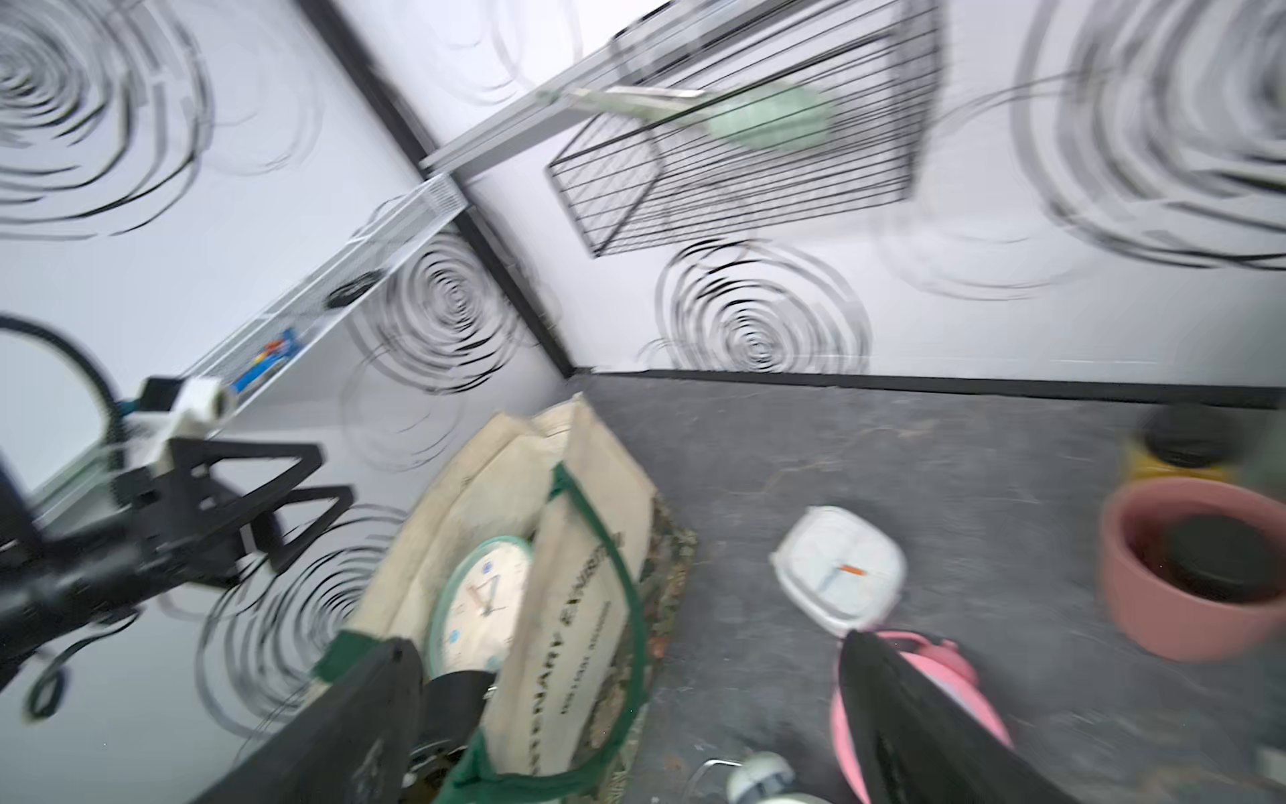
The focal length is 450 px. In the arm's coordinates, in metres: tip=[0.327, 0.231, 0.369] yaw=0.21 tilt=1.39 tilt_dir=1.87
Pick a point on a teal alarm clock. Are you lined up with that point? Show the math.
Teal alarm clock: at (479, 601)
Where the gripper would land if it went straight down: below the image
Error right in the image ≈ -0.247 m
Error up in the image ≈ 0.165 m
Image right, in the arm's axes = (cos(yaw), sin(yaw)) = (cos(0.21), sin(0.21)) = (0.978, 0.208)
Image up, in the arm's axes = (-sin(yaw), cos(yaw)) = (-0.208, 0.978)
Move = error right × image right + error up × image up = -0.247 × (0.978, 0.208) + 0.165 × (-0.208, 0.978) = (-0.276, 0.110) m
Target = tip + move = (0.327, 0.231) + (-0.276, 0.110) = (0.051, 0.341) m
Distance to move = √((-0.276)² + 0.110²) = 0.297 m
Lined up (within 0.02 m)? 0.297 ≥ 0.02, so no
